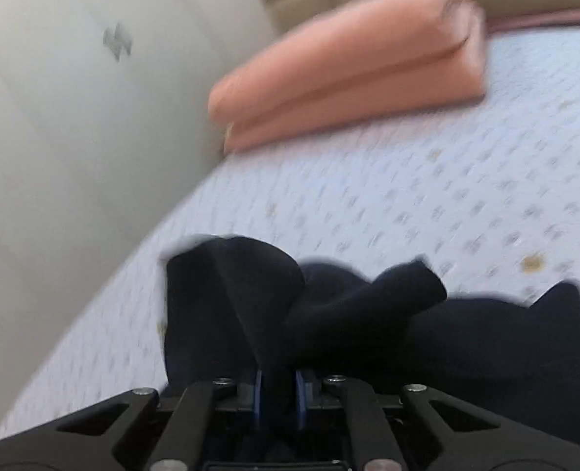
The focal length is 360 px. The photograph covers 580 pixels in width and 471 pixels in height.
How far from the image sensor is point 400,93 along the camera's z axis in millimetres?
569

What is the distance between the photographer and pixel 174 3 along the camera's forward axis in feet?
4.71

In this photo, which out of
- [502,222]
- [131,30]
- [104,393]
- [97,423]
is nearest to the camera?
[97,423]

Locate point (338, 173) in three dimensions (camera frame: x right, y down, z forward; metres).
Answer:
(0.076, -0.099, 0.570)

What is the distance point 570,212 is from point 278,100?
1.914 ft

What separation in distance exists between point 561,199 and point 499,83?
0.35 meters

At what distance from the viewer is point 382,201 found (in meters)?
0.45

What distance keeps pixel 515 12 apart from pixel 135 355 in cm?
114.3

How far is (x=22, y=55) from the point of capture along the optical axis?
0.95 meters

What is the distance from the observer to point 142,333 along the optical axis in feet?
1.68

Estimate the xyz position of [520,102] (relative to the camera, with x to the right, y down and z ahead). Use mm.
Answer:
(360, -219, 460)

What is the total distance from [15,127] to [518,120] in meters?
1.43

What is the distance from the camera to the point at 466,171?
1.341 feet

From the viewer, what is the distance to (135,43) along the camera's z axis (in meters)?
1.33

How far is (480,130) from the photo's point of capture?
1.503 feet

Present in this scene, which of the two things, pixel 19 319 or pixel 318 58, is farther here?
pixel 19 319

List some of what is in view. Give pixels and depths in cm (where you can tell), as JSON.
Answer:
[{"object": "bed", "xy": [469, 187], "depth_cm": 38.3}, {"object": "folded pink blanket", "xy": [351, 64], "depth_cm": 57.7}, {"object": "navy garment", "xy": [371, 324]}]

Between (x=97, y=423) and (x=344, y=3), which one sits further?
(x=344, y=3)
